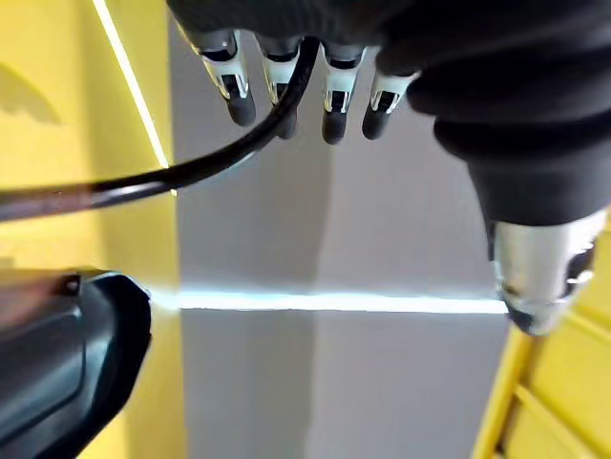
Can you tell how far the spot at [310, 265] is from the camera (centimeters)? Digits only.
71.0
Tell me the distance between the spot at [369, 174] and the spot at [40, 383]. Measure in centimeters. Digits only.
64.7
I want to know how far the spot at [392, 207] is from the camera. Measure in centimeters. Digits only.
69.0
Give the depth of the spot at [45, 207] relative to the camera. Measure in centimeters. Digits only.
9.2
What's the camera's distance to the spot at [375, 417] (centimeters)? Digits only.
82.1
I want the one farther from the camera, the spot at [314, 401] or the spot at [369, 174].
spot at [314, 401]
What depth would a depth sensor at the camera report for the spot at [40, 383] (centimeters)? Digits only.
9.7
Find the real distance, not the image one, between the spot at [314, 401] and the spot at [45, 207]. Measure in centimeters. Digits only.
82.8
